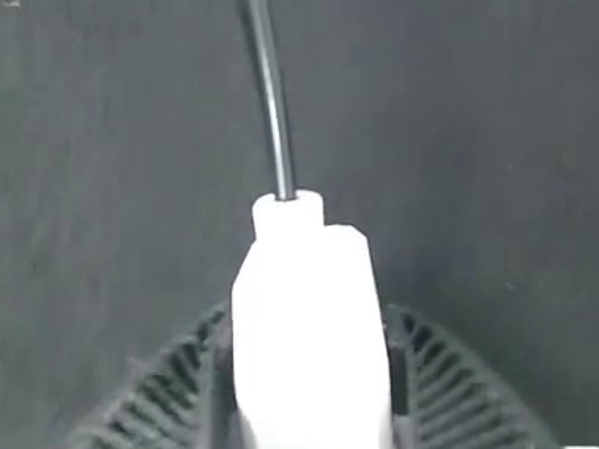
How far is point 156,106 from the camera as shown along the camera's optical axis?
0.461 ft

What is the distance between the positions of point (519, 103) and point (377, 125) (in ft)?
0.100

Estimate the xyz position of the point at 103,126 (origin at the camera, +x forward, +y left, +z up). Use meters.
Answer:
(0.140, 0.037, 0.019)

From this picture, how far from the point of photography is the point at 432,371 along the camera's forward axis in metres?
0.107

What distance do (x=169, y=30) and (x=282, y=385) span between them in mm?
75

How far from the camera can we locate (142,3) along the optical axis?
141 millimetres

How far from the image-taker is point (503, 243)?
0.483ft

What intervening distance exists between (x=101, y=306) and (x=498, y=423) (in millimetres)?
78

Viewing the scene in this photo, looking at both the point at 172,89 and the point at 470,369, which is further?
the point at 172,89

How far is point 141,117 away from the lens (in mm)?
140

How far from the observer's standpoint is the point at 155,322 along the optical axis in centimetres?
13.9

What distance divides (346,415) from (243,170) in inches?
2.23

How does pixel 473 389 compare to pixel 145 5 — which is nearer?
pixel 473 389

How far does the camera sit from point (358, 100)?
0.475 feet

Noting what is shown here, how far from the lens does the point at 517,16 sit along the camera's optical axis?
0.148 meters

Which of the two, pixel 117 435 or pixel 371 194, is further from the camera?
pixel 371 194

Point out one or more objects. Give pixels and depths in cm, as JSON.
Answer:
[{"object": "white two-prong plug", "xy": [309, 386], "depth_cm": 10.3}]

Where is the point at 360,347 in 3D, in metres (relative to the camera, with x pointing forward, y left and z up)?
(0.105, -0.009, -0.018)
